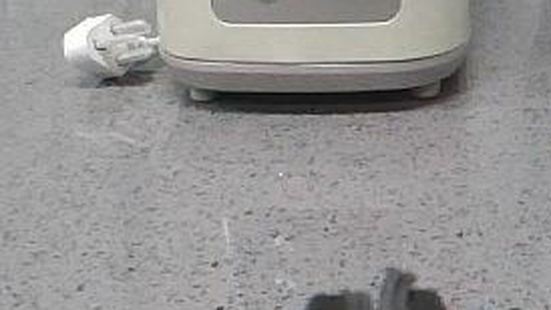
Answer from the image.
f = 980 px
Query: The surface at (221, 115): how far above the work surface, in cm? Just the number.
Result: 0.0
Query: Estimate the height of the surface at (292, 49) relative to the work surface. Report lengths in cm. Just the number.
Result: 3.4
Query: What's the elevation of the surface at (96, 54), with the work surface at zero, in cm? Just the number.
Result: 1.8
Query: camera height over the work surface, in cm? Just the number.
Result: 16.1
